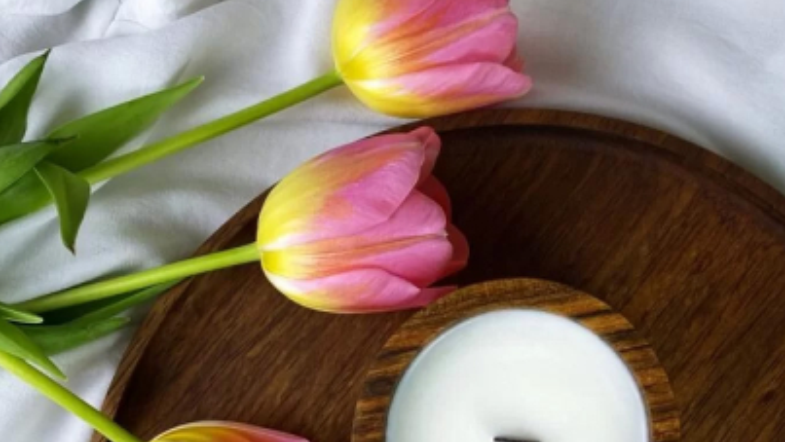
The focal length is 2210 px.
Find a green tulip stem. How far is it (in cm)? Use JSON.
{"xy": [209, 129], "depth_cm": 73.0}
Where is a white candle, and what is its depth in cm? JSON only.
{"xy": [517, 441], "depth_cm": 68.6}
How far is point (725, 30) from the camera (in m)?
0.779
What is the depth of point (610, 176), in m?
0.744
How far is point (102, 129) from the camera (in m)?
0.741
